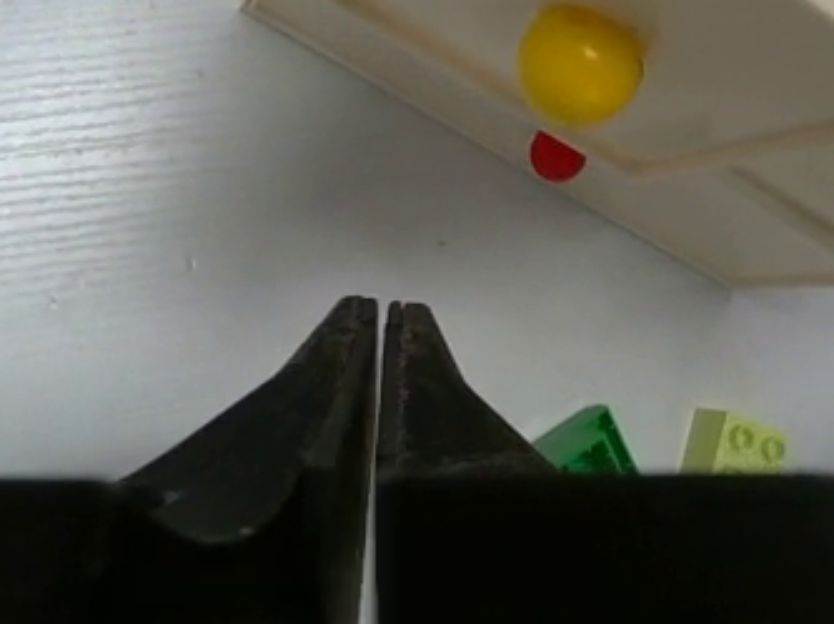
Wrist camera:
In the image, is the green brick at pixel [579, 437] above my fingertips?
No.
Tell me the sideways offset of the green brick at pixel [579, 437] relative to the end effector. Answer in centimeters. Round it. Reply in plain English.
Measured sideways from the fingers, the position of the green brick at pixel [579, 437] is 2 centimeters to the right.
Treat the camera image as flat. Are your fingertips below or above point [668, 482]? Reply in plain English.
The fingertips appear above point [668, 482] in the camera image.
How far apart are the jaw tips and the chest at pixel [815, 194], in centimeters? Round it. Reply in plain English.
The separation between the fingertips and the chest at pixel [815, 194] measures 19 centimeters.
